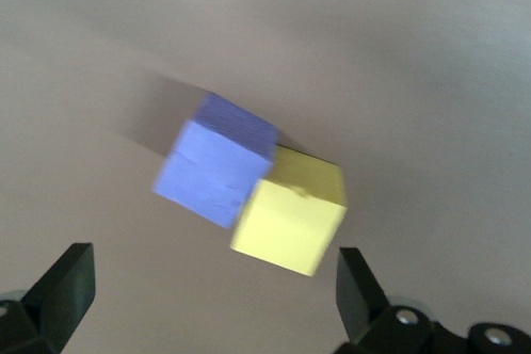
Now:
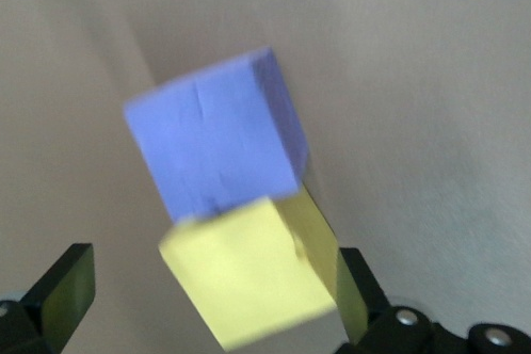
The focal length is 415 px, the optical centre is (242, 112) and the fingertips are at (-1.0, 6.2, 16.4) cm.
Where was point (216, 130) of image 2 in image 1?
[207, 165]
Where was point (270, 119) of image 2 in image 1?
[231, 141]
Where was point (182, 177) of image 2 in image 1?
[211, 201]
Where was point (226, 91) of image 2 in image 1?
[196, 142]
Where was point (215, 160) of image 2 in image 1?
[219, 180]
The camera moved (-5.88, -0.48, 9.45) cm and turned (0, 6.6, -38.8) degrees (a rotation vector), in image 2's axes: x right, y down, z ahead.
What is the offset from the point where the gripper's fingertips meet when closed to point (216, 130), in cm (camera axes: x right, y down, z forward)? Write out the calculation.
In image 1: (207, 165)
Lens distortion: small
Without the rotation = (207, 165) rotated by (0, -6.6, 38.8) degrees = (136, 116)
Shift in x = 136 - 216 = -80 px
Pixels from centre = 136 - 242 = -106 px
Depth = (focal length * move right - pixels from centre * move ahead) / shift = (415 * (-5.88) - (-106) * 9.45) / (-80) = (-2440.2 - (-1001.7)) / (-80) = -1438.5 / (-80) = 18.0 cm
Right of the camera = (x - centre x) * depth / focal length = (216 - 242) * 18.0 / 415 = -1.1 cm
Down from the camera = (y - centre y) * depth / focal length = (130 - 112) * 18.0 / 415 = 0.8 cm
From the fingertips = (right, down, depth) - fingertips = (-1.1, 0.8, 18.0) - (-1.0, 6.2, 16.4) = (-0.1, -5.4, 1.6) cm
Would closing now pinch that exact spot? no
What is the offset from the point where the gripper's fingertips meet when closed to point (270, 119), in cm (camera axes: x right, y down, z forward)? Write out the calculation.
In image 1: (231, 141)
Lens distortion: small
Without the rotation = (231, 141) rotated by (0, -6.6, 38.8) degrees = (170, 112)
Shift in x = 170 - 270 = -100 px
Pixels from centre = 170 - 242 = -72 px
Depth = (focal length * move right - pixels from centre * move ahead) / shift = (415 * (-5.88) - (-72) * 9.45) / (-100) = (-2440.2 - (-680.4)) / (-100) = -1759.8 / (-100) = 17.6 cm
Right of the camera = (x - centre x) * depth / focal length = (270 - 242) * 17.6 / 415 = 1.2 cm
Down from the camera = (y - centre y) * depth / focal length = (119 - 112) * 17.6 / 415 = 0.3 cm
From the fingertips = (right, down, depth) - fingertips = (1.2, 0.3, 17.6) - (-1.0, 6.2, 16.4) = (2.2, -5.9, 1.2) cm
Would closing now pinch that exact spot? no
